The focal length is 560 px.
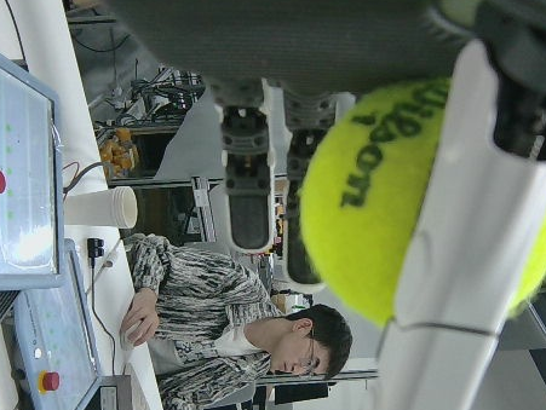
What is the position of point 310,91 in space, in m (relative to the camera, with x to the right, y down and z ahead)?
(0.010, -0.029, 0.143)

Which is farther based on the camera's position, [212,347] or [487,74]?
[212,347]

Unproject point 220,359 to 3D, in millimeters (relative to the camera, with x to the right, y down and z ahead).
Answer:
(-166, 496, 1783)

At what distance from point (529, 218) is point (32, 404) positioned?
37.91 inches

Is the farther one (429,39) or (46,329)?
(46,329)

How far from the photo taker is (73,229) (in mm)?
1133

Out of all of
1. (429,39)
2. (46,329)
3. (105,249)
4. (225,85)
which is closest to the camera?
(429,39)

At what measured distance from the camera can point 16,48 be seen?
973mm

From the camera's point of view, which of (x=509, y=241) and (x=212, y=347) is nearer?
(x=509, y=241)

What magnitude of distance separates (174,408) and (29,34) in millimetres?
1193

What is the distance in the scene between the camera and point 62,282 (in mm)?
852

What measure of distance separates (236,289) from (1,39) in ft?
3.402

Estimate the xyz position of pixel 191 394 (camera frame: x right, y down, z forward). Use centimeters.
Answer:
(-25.7, 60.3, 176.9)

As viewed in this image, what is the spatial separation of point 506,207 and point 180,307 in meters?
1.719

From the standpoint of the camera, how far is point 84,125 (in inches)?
47.25

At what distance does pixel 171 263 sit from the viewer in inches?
68.52

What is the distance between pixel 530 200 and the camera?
94 mm

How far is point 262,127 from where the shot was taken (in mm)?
194

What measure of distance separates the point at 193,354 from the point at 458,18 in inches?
70.03

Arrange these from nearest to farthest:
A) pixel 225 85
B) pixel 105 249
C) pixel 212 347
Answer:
pixel 225 85 → pixel 105 249 → pixel 212 347

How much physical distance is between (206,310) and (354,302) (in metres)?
1.654

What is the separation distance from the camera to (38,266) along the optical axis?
791mm

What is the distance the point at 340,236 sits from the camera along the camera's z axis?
134 mm
